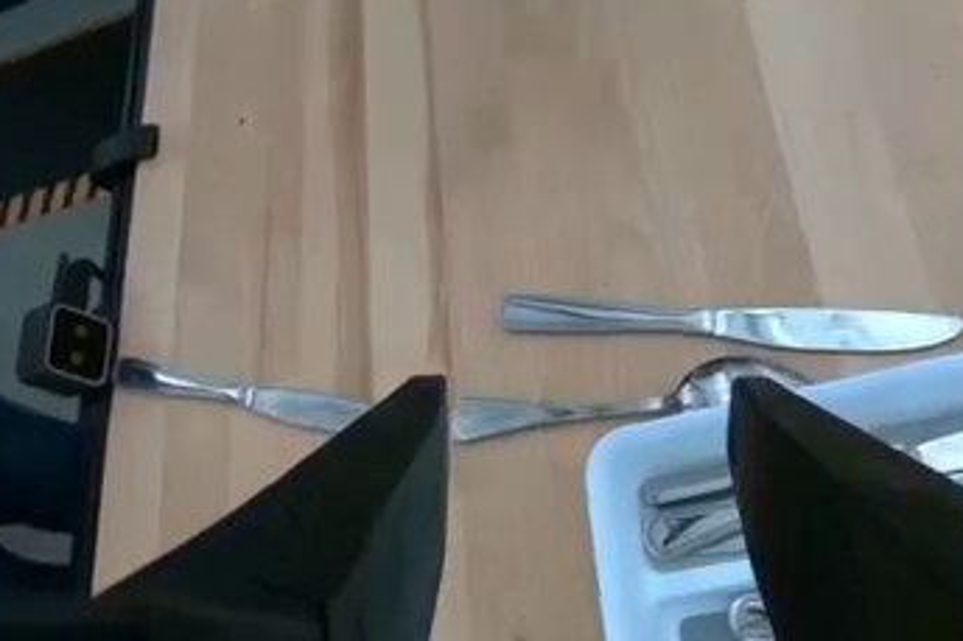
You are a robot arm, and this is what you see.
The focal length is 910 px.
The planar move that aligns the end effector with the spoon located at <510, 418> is 10mm to the left and 179mm down.
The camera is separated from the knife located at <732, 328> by 422mm.
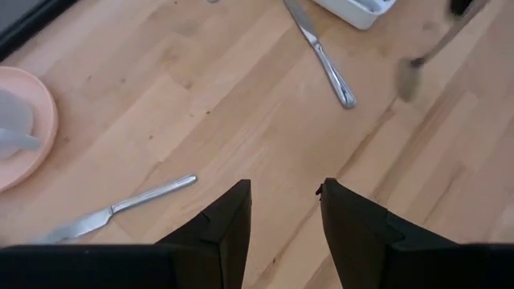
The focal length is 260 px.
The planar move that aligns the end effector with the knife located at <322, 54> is 83mm to the right and 53mm up.
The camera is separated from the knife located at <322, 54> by 387mm.
